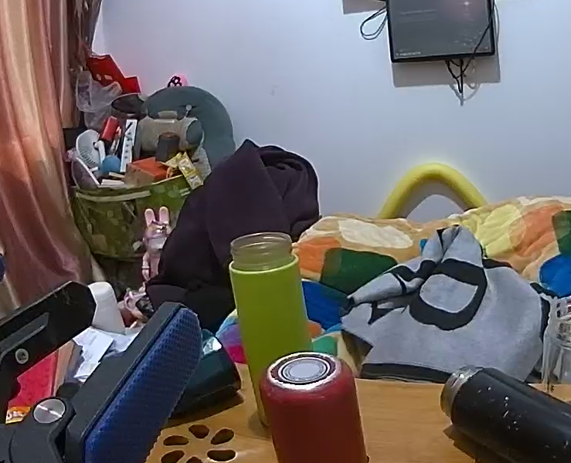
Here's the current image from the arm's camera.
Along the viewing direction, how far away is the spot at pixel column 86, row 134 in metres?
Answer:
approx. 2.10 metres
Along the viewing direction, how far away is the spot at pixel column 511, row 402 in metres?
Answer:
approx. 0.31 metres
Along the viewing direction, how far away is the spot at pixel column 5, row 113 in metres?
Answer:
approx. 1.70 metres
